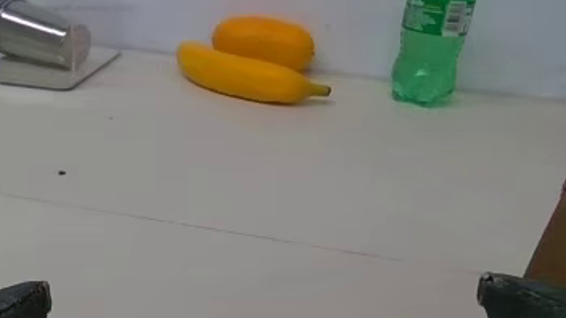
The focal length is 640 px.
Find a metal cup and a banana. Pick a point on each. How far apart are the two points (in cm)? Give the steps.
Metal cup: pixel (26, 32), depth ≈ 62.2 cm
Banana: pixel (230, 74), depth ≈ 60.0 cm
Offset in the image plane ≈ 20.4 cm
Depth offset = 62.2 − 60.0 = 2.2 cm
Distance = √(offset in the image plane² + depth offset²) = √(20.4² + 2.2²) = 20.5 cm
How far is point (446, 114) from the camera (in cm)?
60.6
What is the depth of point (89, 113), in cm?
54.1
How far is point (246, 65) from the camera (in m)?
0.599
